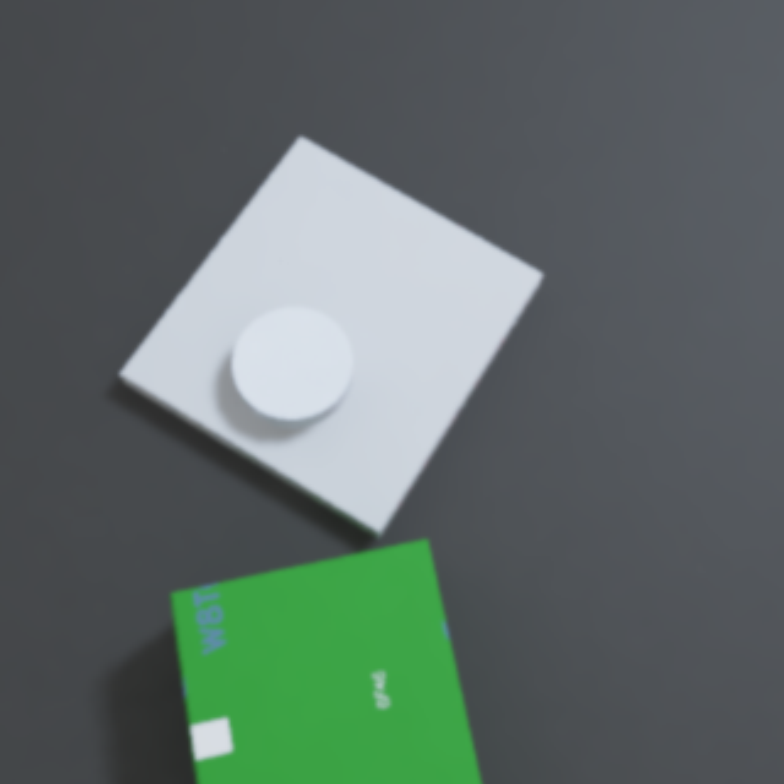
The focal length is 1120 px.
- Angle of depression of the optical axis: 71°
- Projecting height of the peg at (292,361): 0.9 cm
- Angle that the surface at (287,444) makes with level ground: 0°
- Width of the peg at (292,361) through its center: 3.4 cm
